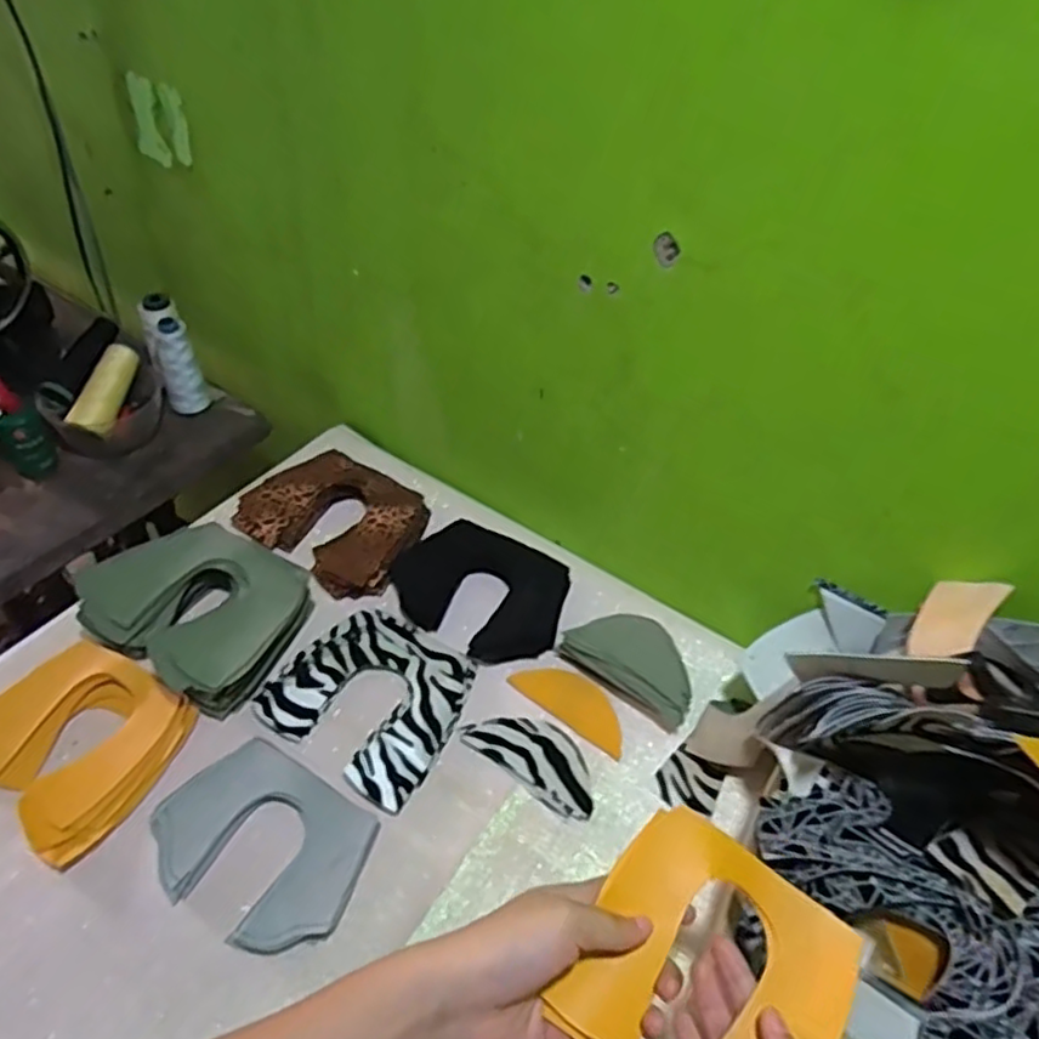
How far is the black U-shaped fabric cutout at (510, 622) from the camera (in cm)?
73.1
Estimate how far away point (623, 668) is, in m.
0.660
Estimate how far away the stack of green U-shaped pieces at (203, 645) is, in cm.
68.1
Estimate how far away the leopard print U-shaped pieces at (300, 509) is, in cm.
78.4
